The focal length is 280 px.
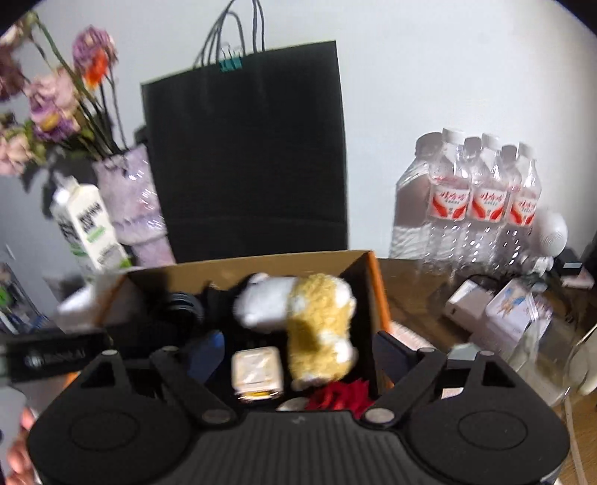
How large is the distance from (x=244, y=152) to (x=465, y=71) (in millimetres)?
314

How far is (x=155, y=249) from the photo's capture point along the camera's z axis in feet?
1.375

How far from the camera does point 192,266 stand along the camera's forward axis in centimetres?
31.7

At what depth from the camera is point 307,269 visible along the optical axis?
30.1 centimetres

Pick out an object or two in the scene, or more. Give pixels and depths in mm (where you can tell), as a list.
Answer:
- counter (410, 280): 417 mm
- water bottles (481, 187)
- small pale cube (258, 368): 240 mm
- loose white boxes (485, 302)

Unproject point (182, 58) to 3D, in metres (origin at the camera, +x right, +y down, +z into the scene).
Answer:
(-0.178, -0.317, 0.302)

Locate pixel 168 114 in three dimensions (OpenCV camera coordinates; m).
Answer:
(-0.162, -0.190, 0.276)

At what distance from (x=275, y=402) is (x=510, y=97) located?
487 mm

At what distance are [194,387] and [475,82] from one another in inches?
17.05

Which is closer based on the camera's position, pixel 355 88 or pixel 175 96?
pixel 175 96

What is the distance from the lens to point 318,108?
240mm

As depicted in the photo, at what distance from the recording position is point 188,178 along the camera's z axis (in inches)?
12.77

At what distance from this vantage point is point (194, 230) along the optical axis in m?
0.366

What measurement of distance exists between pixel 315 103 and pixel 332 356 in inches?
9.23

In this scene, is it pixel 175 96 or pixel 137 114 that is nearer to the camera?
pixel 175 96

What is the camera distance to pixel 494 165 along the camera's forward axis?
12.13 inches

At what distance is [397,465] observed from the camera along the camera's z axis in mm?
40

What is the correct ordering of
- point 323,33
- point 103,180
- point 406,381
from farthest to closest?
point 103,180, point 323,33, point 406,381
